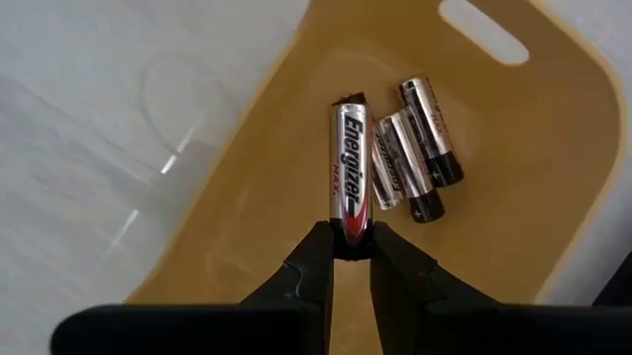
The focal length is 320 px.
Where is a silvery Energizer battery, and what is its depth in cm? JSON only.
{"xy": [418, 98], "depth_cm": 13.2}
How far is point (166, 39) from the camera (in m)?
0.131
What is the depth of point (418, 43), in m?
0.137
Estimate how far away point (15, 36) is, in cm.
12.5
